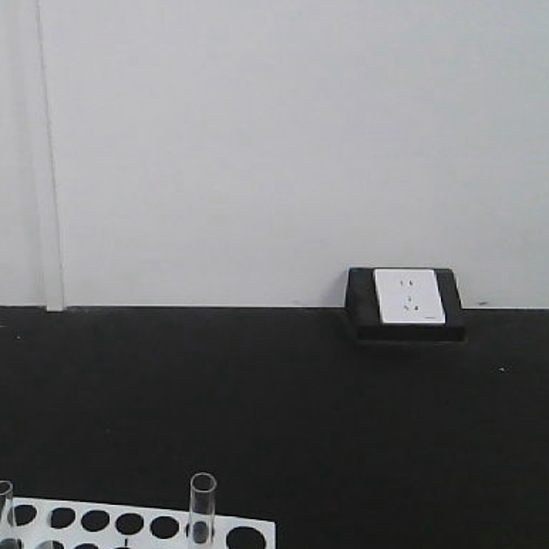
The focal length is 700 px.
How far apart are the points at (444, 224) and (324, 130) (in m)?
0.228
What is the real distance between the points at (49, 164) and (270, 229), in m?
0.323
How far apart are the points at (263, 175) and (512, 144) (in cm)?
33.7
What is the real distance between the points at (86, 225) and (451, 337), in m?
0.533
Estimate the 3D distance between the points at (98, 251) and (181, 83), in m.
0.269
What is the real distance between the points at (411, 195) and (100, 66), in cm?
46.3
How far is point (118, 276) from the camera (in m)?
1.039
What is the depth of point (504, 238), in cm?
100.8
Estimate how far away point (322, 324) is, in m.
1.002
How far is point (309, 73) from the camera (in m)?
0.908
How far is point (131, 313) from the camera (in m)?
1.048
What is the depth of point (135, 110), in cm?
93.4
